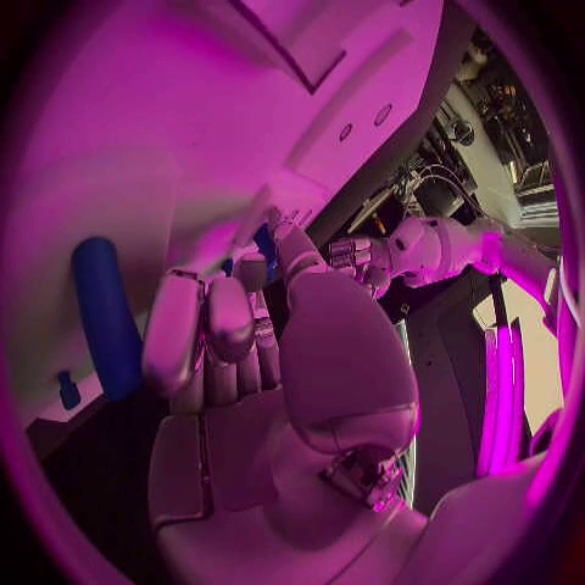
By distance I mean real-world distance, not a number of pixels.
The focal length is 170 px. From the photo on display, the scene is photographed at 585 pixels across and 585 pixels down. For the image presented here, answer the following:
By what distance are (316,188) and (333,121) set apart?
7.9cm

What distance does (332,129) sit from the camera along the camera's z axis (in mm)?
85

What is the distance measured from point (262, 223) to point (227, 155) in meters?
0.06

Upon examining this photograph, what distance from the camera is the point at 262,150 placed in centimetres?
7.7

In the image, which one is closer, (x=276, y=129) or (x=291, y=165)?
(x=276, y=129)

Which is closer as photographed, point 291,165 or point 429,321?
point 291,165

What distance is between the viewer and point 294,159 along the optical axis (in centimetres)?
9.5

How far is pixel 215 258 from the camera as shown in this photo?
0.428 feet

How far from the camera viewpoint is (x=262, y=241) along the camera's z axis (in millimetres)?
129

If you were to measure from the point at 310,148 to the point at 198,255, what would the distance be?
0.10m

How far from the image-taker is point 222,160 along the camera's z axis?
6.5 centimetres

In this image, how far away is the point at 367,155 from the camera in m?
0.16

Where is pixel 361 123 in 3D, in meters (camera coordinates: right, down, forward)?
(0.058, -0.107, 0.095)

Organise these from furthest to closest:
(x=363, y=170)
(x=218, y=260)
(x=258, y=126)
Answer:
(x=363, y=170) > (x=218, y=260) > (x=258, y=126)

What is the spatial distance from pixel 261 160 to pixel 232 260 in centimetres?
8.8

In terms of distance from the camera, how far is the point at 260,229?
0.422 ft

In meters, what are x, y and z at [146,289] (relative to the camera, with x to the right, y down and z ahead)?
(-0.089, -0.002, 0.081)
